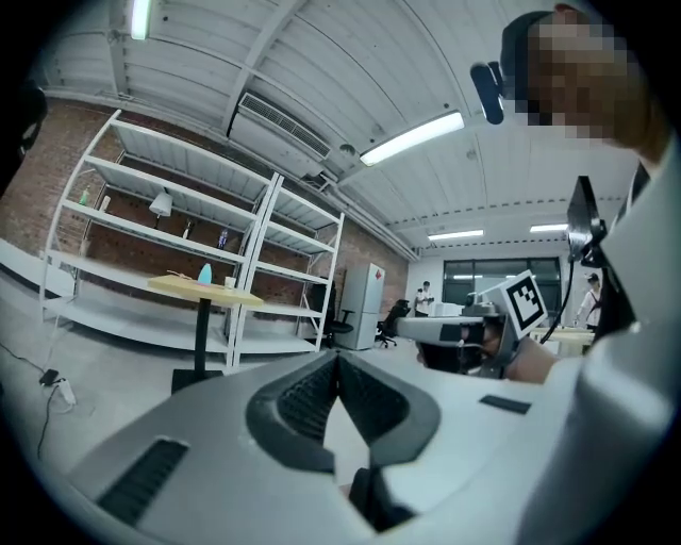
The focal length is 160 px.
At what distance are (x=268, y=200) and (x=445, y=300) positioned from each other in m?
5.11

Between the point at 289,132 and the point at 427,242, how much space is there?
4.41 metres

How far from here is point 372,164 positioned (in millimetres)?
1750

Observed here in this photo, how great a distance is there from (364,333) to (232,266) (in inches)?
87.88

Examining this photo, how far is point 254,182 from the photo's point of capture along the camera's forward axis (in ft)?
4.88

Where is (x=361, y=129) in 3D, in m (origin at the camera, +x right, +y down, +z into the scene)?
(0.277, -1.793, 1.630)

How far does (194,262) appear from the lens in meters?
1.48

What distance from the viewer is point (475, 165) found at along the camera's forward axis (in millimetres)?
1635

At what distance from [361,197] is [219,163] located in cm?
252.4

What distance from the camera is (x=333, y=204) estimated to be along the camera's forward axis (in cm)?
288.3

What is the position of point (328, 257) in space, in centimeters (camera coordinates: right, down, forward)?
(-19.8, -25.4, 286.1)

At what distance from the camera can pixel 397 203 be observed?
9.967 ft

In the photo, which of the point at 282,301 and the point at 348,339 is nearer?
the point at 282,301

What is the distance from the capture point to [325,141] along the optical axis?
1884mm

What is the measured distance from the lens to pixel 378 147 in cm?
149.7

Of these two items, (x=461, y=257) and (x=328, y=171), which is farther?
(x=461, y=257)

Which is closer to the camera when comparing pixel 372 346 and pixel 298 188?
pixel 298 188

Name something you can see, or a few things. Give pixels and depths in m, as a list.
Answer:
- blue container (205, 276): 0.832 m
- cup (229, 282): 0.945 m
